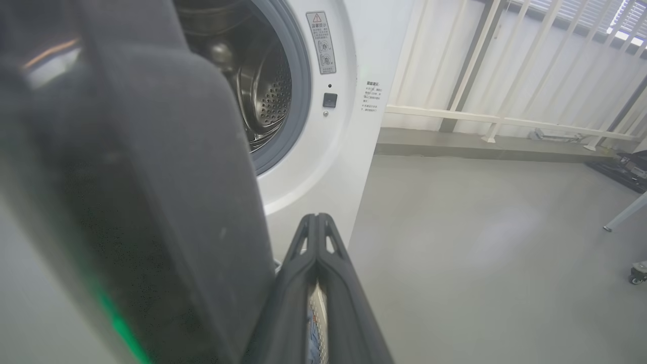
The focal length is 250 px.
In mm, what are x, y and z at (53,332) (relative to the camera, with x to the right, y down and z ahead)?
(-511, 298, 437)

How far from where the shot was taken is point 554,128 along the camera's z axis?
4.964 feet

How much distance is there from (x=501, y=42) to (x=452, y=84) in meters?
0.29

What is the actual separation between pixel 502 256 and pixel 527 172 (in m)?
0.87

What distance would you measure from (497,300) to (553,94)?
4.591 ft

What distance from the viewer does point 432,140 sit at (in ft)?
4.69

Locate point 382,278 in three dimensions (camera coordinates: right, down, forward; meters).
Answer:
(0.156, 0.270, 0.653)

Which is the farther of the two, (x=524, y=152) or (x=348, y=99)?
(x=524, y=152)

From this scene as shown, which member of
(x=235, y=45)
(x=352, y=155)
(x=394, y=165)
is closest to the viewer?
(x=352, y=155)

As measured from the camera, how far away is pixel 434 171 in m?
1.23

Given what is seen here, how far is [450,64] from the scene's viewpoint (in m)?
1.28

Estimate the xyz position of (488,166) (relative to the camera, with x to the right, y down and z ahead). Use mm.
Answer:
(911, -48, 1369)

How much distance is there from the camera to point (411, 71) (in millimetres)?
1240

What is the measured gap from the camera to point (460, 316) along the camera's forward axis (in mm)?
587

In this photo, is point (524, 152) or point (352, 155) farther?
point (524, 152)

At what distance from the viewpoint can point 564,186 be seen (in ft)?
4.17

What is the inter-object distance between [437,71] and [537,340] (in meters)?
1.17

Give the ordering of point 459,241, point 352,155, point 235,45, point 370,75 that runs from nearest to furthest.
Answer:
point 370,75
point 352,155
point 235,45
point 459,241

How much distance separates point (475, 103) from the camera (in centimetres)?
142.7

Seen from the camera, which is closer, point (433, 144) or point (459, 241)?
point (459, 241)

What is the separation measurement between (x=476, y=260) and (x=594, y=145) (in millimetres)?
1655

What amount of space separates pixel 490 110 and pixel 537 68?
30.0 centimetres

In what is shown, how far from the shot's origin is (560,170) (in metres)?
1.44
